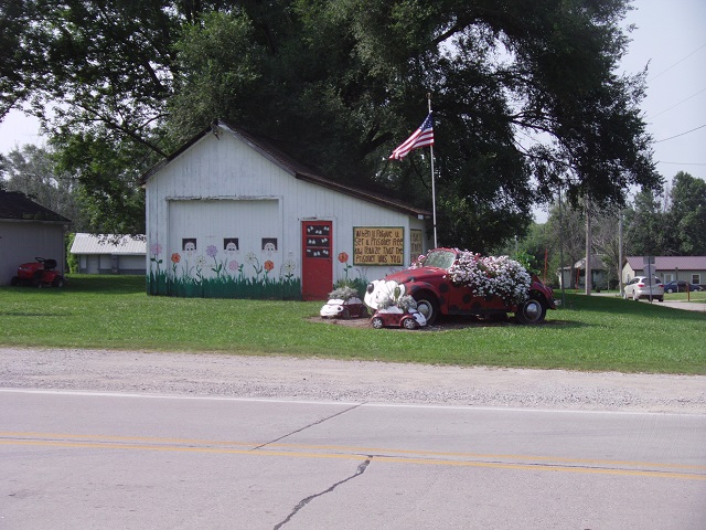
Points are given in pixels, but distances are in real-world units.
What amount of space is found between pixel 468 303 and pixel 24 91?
2706 cm

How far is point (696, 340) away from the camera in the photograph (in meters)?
17.1

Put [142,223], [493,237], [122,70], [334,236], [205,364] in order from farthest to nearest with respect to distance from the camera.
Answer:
1. [142,223]
2. [122,70]
3. [493,237]
4. [334,236]
5. [205,364]

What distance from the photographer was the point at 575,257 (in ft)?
253

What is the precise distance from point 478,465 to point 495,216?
23.8m

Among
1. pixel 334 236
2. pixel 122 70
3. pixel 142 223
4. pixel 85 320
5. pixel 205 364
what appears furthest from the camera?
pixel 142 223

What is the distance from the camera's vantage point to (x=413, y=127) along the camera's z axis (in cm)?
2823

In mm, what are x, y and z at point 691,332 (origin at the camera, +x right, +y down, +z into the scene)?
(8090, 1623, 18922)

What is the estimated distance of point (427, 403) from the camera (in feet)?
33.8

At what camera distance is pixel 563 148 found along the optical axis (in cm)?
3294

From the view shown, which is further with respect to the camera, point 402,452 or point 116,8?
point 116,8

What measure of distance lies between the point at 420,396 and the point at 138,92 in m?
32.0

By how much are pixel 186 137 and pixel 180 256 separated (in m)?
4.93

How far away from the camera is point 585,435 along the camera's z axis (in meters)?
8.45

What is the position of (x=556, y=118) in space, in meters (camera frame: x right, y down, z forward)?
(8.29, -5.96, 32.22)

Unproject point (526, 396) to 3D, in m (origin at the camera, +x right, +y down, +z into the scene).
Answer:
(2.37, 1.80, 10.80)

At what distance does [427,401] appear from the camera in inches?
412

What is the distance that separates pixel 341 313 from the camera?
1972 cm

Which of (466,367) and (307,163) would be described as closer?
(466,367)

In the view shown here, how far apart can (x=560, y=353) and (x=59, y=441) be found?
959 cm

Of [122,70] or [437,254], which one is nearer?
[437,254]

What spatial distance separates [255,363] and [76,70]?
28306 mm

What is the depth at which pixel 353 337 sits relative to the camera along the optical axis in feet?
54.6
